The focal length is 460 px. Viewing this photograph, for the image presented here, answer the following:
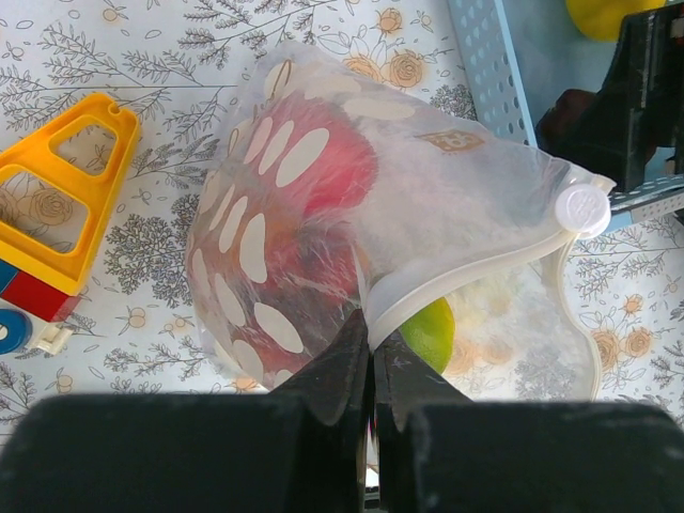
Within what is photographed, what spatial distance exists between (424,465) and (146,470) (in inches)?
0.74

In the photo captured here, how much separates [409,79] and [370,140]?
236 mm

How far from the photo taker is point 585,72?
386 mm

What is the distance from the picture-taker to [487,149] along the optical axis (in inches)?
5.78

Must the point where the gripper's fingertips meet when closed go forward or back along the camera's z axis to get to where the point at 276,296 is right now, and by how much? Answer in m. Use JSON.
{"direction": "forward", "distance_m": 0.028}

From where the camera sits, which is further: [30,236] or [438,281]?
[30,236]

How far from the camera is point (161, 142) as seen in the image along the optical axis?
0.345m

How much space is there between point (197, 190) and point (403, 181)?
245 mm

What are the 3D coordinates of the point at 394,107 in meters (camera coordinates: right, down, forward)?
(0.020, -0.056, 0.173)

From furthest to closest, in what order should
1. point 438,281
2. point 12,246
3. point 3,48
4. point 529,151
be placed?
point 3,48 → point 12,246 → point 529,151 → point 438,281

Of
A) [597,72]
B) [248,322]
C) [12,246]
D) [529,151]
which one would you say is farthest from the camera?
[597,72]

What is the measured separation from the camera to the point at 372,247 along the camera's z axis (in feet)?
0.436

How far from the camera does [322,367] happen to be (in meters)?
0.095

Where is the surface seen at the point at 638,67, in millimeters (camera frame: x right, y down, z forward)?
(162, -103, 238)

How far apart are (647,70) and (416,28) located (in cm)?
18.6

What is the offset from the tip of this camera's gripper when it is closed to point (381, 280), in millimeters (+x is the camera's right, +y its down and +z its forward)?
(1, -14, -25)

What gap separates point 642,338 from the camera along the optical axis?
418mm

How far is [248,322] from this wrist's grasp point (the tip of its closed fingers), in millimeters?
69

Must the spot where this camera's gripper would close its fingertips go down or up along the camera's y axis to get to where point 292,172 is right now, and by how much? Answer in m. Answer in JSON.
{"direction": "up", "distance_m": 0.053}

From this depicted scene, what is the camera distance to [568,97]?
0.325 m

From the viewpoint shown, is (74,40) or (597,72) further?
(597,72)

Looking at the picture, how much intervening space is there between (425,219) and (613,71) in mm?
207

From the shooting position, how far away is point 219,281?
0.704 feet

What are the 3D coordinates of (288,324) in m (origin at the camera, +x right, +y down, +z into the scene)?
(-0.020, 0.025, 0.172)

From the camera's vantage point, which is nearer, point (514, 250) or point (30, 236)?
point (514, 250)

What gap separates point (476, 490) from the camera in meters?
0.029

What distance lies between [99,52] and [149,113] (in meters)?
0.051
